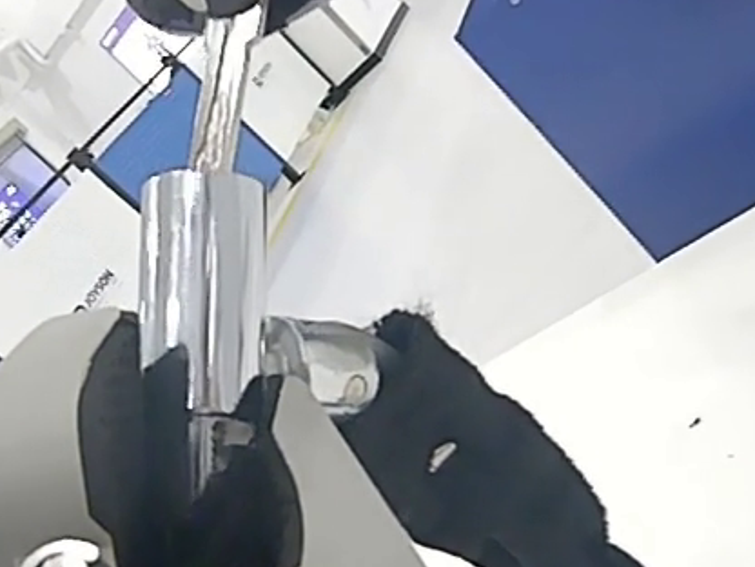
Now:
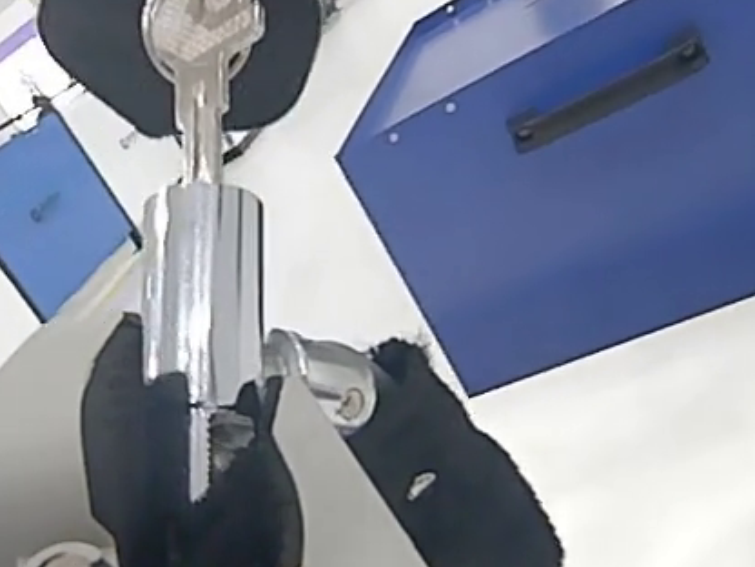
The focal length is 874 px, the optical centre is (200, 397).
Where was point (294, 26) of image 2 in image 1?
moved
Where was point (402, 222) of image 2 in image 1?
[544, 89]
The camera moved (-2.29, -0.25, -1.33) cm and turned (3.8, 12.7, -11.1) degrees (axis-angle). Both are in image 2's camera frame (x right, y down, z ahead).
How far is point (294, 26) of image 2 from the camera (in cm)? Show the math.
Same point in image 1: it moved, so can't triangulate
Depth by eye ≈ 17.8 cm
